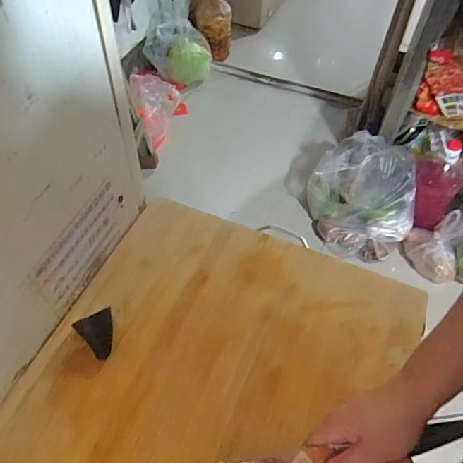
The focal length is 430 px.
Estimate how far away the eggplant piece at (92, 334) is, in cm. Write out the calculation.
Opposite edges: (104, 308), (104, 360)
Actual span ≈ 5.7 cm
Span in pixels = 360 - 308 = 52 px
Depth = focal length · actual span / span in pixels = 430 · 5.7 / 52 = 47.1 cm
